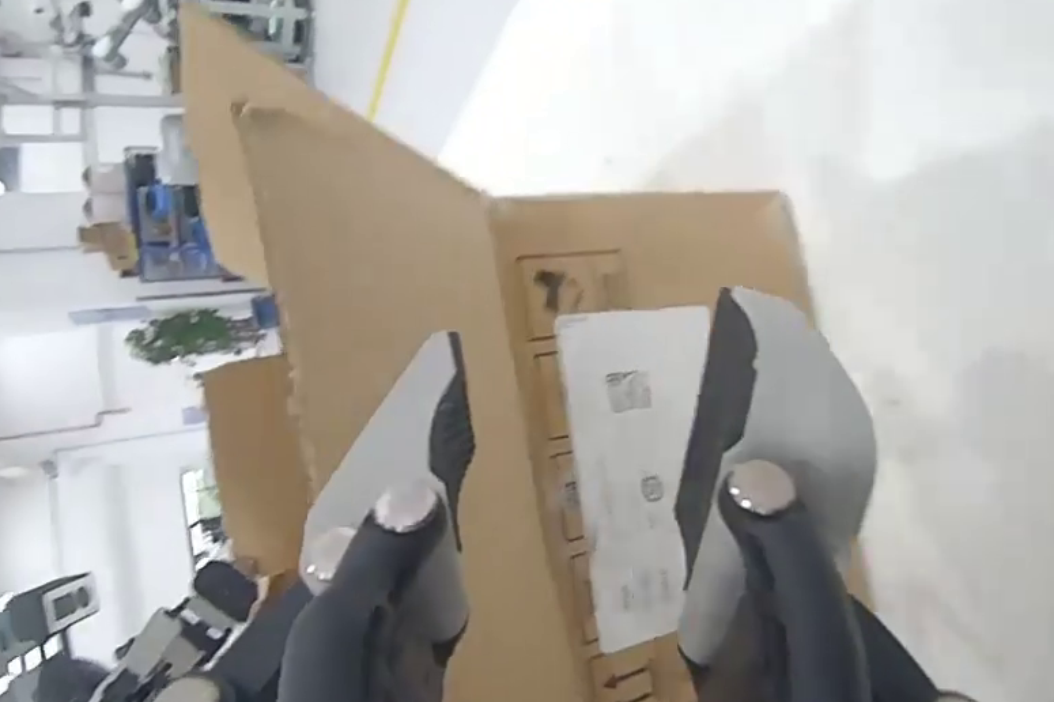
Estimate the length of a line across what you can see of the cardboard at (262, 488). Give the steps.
Physical span ~ 17.6 cm
Endpoints: (240, 361), (278, 575)
Span in the image = sqrt((278 - 240)**2 + (575 - 361)**2) = 217 px
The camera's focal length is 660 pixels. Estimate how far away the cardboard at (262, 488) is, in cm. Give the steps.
Distance = focal length * physical span / span in the image = 660 * 17.6 / 217 = 53.5 cm
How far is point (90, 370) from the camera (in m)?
6.23
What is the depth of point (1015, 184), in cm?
22.6
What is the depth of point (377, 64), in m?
3.35
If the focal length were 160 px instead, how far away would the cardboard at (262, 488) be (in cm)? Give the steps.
Distance = focal length * physical span / span in the image = 160 * 17.6 / 217 = 13.0 cm
